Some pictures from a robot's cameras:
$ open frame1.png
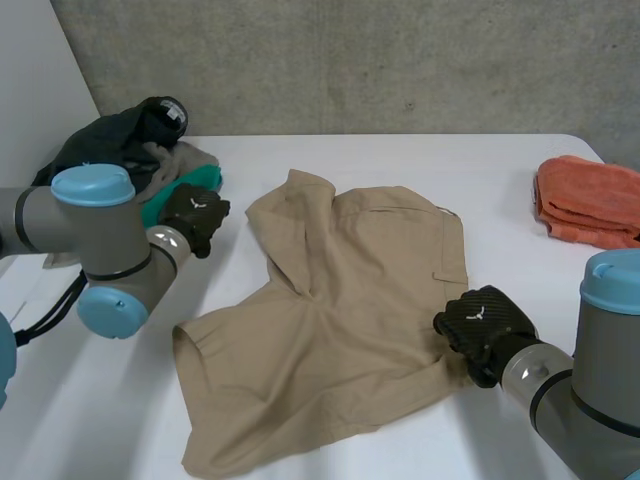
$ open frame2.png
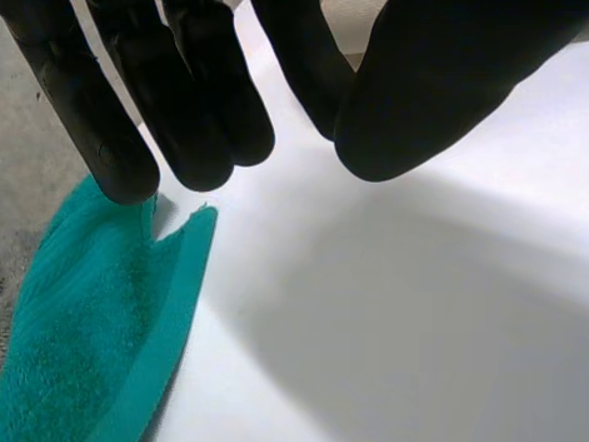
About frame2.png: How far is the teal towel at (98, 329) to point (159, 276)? Around 4.0 cm.
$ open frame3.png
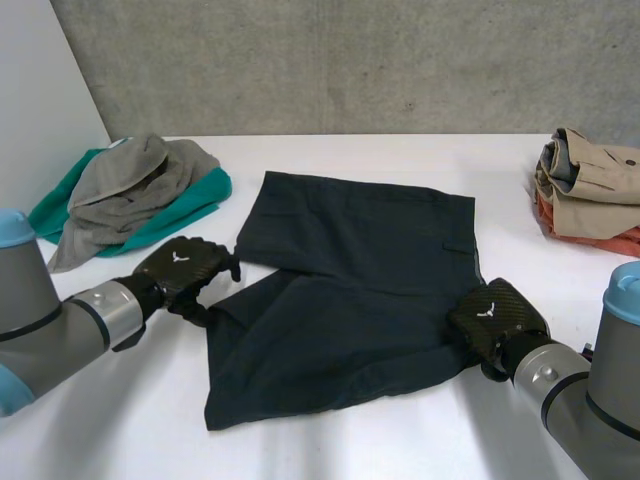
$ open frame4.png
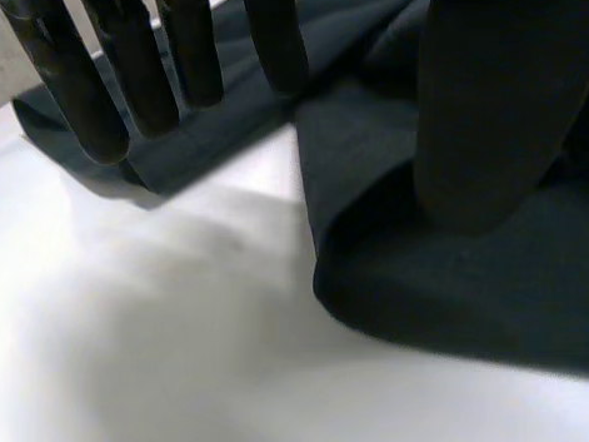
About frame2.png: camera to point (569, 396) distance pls Looks like 11.7 cm.
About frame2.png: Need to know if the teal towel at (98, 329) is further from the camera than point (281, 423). yep
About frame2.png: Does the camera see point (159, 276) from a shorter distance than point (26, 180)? yep
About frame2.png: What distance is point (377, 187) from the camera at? About 20.0 cm.
